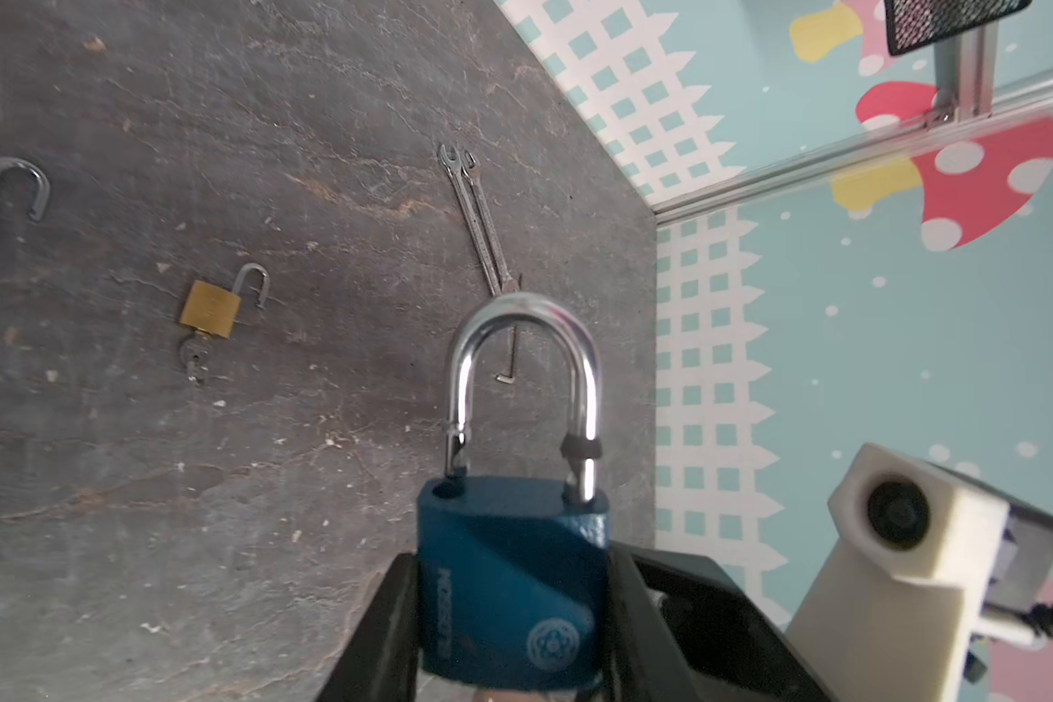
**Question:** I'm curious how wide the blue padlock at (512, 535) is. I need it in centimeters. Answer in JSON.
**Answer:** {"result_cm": 3.5}

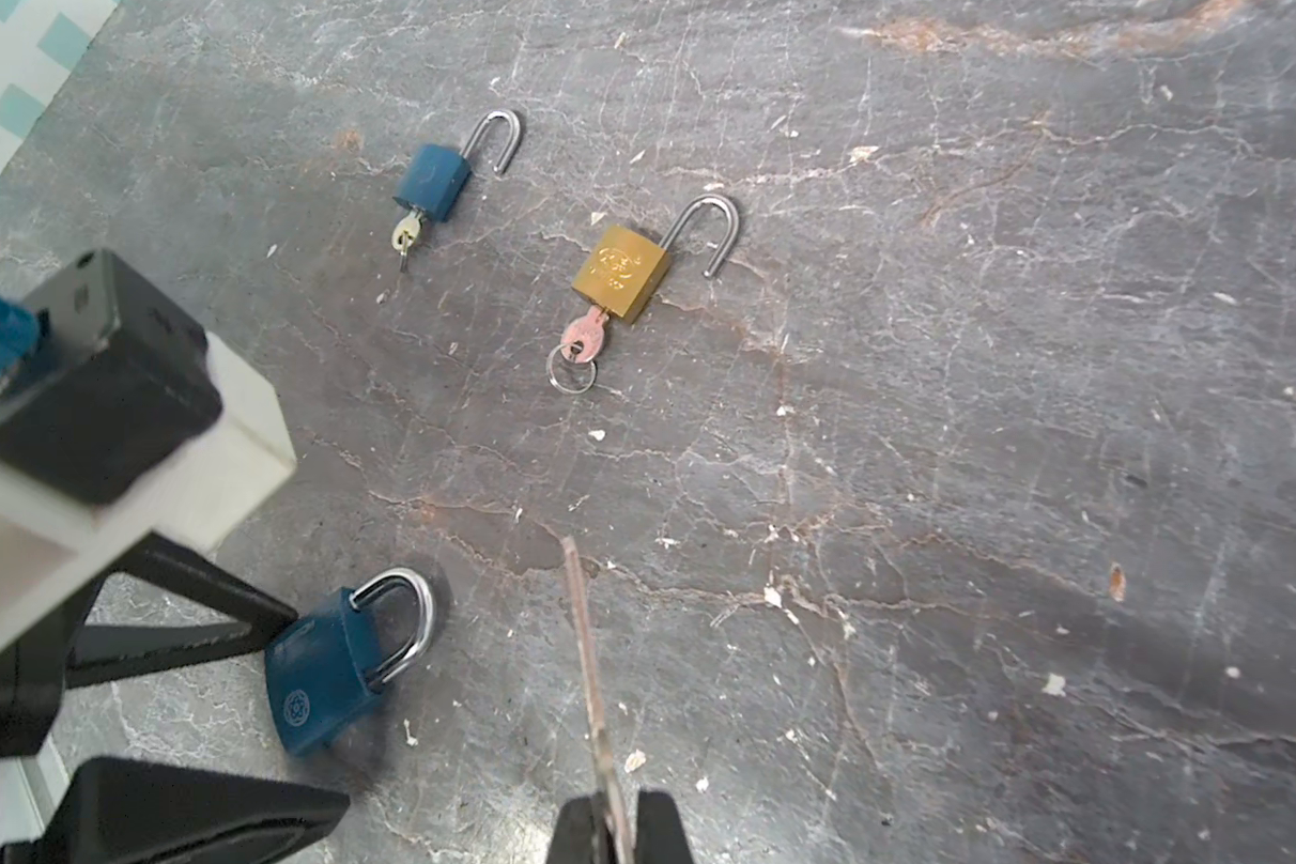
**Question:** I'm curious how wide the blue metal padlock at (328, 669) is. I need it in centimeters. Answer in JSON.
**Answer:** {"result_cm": 3.4}

